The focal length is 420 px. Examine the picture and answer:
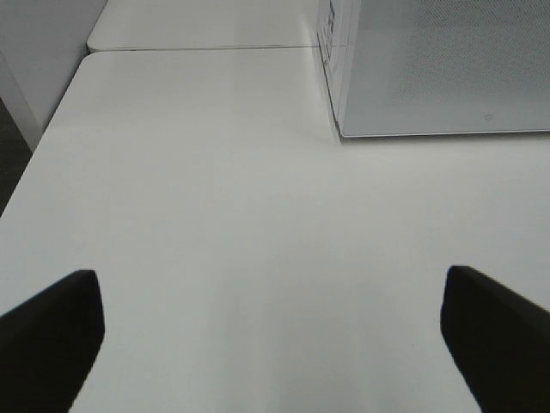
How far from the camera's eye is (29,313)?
9.1cm

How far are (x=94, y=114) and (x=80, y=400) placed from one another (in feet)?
1.17

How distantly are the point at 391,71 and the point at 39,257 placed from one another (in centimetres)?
39.1

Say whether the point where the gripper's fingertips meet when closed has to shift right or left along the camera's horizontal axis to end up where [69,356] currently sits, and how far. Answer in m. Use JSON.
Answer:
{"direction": "left", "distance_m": 0.048}

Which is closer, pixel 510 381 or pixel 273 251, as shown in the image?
pixel 510 381

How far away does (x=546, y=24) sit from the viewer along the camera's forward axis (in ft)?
1.34

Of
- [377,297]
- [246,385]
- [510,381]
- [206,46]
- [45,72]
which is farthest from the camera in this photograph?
[206,46]

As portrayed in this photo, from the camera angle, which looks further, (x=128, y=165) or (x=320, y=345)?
(x=128, y=165)

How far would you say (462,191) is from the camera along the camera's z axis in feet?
1.49

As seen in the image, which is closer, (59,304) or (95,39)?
(59,304)

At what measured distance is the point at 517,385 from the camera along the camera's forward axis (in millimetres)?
90

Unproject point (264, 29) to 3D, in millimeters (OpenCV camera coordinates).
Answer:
(-15, -261, 703)

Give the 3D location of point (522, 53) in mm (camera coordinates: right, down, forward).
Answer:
(250, -134, 428)

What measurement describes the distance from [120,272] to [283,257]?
0.15 metres

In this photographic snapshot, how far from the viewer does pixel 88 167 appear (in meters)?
0.49

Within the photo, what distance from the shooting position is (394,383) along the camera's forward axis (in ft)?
1.06

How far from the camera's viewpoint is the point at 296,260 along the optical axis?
399mm

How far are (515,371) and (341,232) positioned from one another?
0.33m

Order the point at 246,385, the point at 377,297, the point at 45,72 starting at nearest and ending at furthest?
the point at 246,385 < the point at 377,297 < the point at 45,72

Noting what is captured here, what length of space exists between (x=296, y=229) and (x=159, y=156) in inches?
7.51

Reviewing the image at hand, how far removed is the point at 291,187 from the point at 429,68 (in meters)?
0.19

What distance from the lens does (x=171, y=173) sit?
480 millimetres

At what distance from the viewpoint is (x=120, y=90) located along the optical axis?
1.932ft

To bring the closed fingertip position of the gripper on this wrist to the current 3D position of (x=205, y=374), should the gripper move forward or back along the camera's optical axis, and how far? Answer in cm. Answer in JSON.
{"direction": "forward", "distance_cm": 20.9}

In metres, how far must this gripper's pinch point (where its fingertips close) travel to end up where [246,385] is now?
0.23

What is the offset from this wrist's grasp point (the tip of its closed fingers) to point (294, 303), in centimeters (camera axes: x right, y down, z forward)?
(1.8, 6.8, 24.9)

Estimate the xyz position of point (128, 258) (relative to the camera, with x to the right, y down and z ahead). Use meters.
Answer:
(-0.137, 0.067, 0.403)
